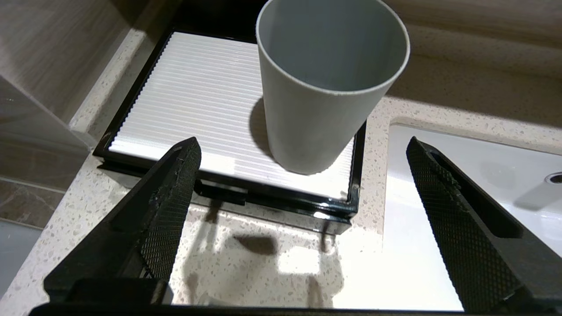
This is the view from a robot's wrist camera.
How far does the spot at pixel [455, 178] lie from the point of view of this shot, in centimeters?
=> 9.1 cm
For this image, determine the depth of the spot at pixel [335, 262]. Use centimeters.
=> 26.0 cm
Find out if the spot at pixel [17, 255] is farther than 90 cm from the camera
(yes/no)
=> no
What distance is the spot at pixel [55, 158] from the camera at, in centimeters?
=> 35.5 cm
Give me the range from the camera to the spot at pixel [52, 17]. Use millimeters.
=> 227 mm
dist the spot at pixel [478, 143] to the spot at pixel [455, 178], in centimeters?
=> 31.2 cm
